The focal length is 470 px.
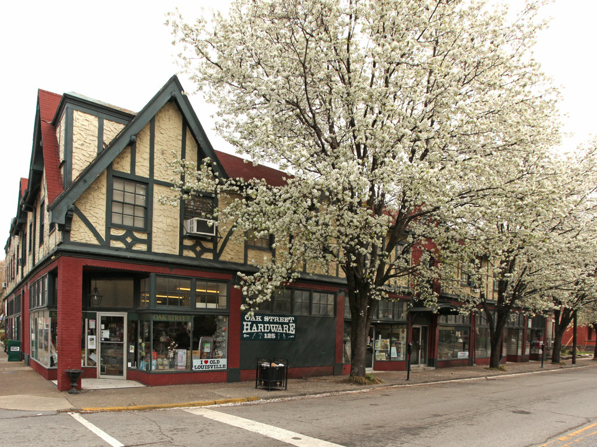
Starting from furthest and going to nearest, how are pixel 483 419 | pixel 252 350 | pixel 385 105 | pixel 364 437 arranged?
1. pixel 252 350
2. pixel 385 105
3. pixel 483 419
4. pixel 364 437

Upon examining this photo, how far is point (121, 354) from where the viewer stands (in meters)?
15.2

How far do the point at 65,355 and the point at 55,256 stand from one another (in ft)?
9.38

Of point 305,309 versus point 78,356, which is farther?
point 305,309

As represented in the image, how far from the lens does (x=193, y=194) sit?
15558 millimetres

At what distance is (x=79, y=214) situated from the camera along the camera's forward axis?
43.0 feet

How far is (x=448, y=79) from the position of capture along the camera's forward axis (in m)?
13.4

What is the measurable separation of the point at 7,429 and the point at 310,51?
11621mm

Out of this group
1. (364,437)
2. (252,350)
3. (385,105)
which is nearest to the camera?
(364,437)

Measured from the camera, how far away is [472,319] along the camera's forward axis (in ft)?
98.2

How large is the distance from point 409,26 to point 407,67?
1.12 m

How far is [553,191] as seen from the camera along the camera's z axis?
14646mm

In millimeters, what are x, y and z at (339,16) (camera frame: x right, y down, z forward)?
(1167, -5979, 13524)

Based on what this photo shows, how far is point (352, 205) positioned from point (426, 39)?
5454 millimetres

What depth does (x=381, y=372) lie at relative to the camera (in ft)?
74.8

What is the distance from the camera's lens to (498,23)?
14.2m

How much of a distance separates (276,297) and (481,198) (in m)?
8.15

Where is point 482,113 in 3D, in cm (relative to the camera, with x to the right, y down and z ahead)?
(550, -329, 1425)

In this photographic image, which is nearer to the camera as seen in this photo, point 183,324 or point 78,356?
point 78,356

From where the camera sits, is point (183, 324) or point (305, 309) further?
point (305, 309)

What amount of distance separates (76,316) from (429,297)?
12329 mm

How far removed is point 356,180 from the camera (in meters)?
12.8

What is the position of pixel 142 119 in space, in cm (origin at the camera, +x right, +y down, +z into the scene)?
(-484, -322, 1423)
